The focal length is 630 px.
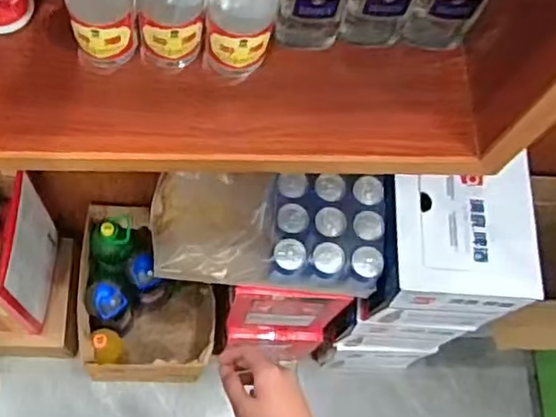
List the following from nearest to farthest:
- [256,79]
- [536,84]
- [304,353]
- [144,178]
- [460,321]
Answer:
1. [536,84]
2. [256,79]
3. [460,321]
4. [144,178]
5. [304,353]

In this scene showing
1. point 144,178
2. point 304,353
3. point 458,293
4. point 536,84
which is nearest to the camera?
point 536,84

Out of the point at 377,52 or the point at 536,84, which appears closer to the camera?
the point at 536,84

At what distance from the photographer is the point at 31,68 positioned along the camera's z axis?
2.415ft

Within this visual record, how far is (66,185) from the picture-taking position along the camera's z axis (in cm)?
137.6

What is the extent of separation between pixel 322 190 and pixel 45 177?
630 millimetres

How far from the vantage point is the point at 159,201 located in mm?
1167

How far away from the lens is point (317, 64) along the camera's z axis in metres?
0.787

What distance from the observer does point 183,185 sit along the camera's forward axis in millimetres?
1168

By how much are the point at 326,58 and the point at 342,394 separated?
1.069 metres

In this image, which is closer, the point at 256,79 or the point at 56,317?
the point at 256,79

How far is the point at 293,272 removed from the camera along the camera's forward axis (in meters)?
1.095

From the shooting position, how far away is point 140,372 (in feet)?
4.446

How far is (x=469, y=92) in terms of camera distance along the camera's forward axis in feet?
2.633

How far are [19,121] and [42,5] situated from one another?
0.481 ft

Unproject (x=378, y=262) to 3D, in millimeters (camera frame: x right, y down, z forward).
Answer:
(165, 95, 1112)

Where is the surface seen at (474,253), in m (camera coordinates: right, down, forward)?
(0.324, 0.080, 1.123)

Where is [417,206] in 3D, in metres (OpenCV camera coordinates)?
(0.229, 0.000, 1.123)

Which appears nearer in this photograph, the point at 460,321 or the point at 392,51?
the point at 392,51

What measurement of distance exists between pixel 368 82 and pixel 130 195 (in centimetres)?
78.6

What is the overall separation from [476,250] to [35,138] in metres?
0.749

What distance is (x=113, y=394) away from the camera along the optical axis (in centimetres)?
155.3

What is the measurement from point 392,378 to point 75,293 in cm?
83.1
